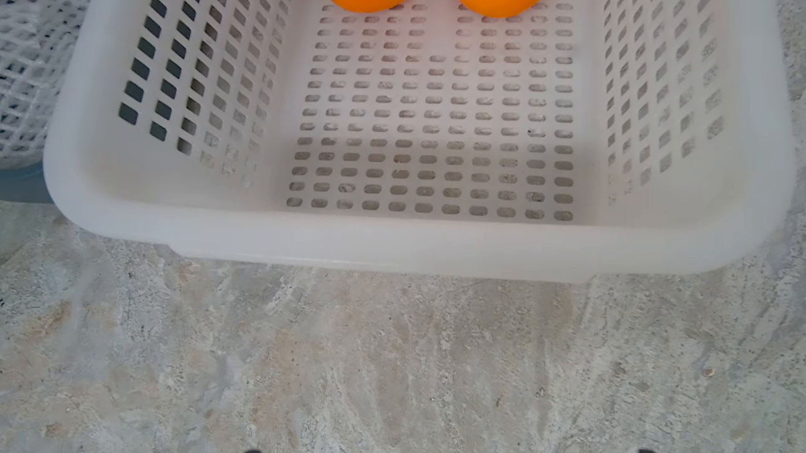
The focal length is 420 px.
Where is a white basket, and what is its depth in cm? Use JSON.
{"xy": [572, 140], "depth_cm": 25.3}
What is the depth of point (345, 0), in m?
0.265
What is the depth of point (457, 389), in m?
0.227
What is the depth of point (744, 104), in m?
0.144
